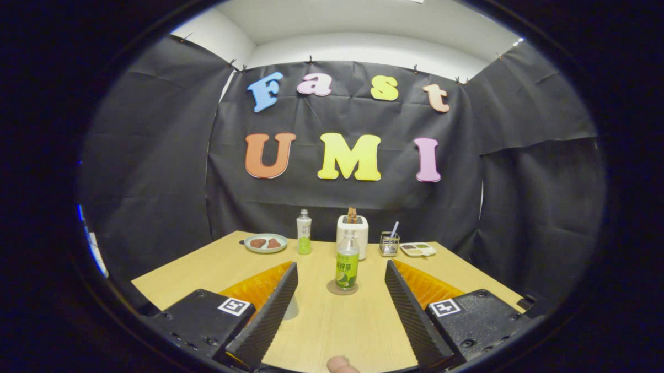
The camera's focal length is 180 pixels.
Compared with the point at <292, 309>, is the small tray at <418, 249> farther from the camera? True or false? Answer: True
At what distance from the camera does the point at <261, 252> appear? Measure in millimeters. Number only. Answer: 637
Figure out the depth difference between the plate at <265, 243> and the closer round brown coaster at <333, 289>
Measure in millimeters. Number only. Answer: 310
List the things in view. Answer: Table, two bottles, plate, white toaster-like box, wire holder, small tray, colourful letters, black curtains, gripper jaws, fingertip
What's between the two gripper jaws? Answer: A bottle with a green label
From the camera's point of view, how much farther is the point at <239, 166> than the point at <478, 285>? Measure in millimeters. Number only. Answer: 649
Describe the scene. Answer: A gripper with two black and orange jaws faces a light wooden table holding bottles, a plate, a white box-like item and a small holder. Black cloth hangs behind it, with large colourful letters spelling "Fast UMI". A fingertip shows at the bottom edge.
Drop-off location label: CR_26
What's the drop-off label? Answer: CR_26
